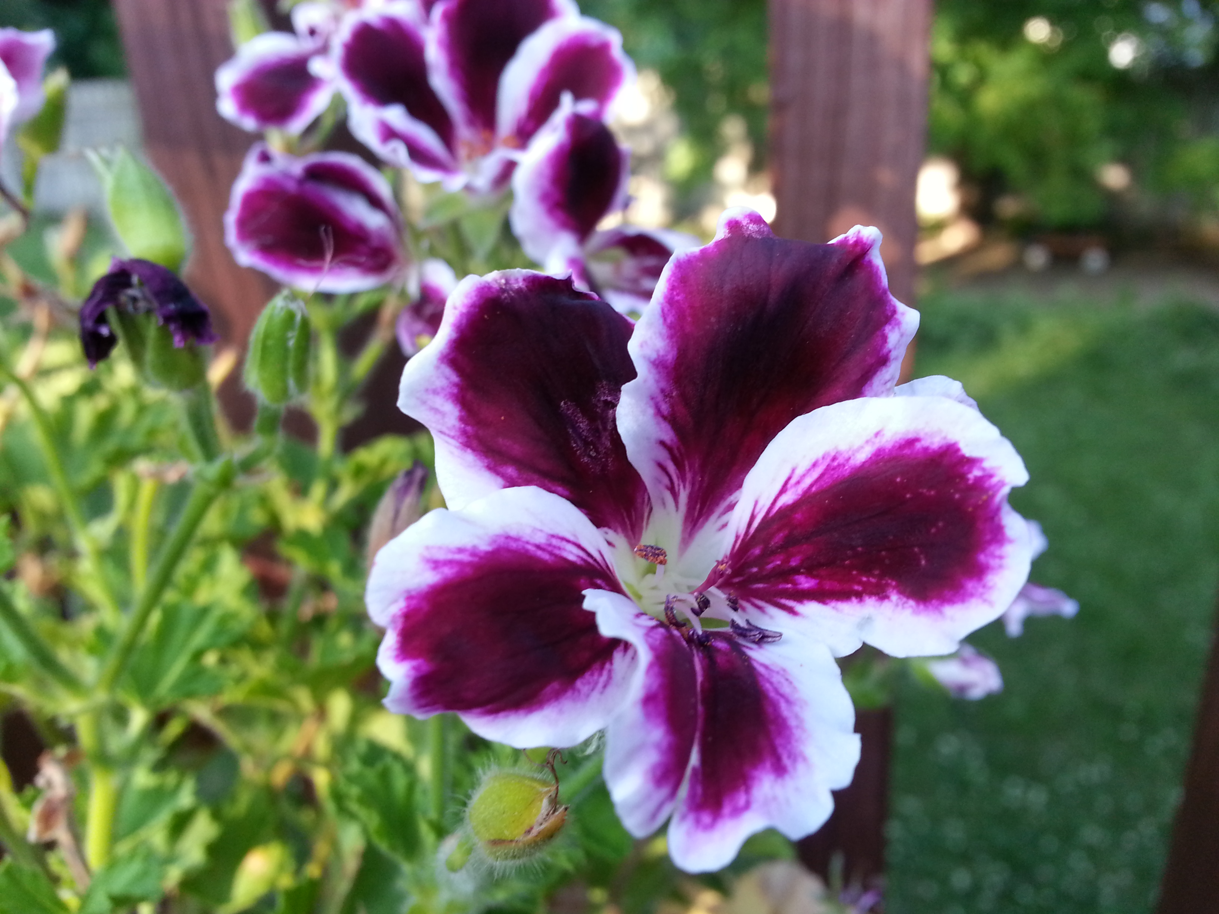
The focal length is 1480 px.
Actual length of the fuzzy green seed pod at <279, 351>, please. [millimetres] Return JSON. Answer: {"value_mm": 12}
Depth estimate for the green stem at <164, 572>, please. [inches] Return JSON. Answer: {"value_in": 6}
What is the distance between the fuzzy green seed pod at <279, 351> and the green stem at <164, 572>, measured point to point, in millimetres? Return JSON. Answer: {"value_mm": 27}
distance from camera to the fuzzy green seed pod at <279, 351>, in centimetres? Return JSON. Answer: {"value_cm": 15}
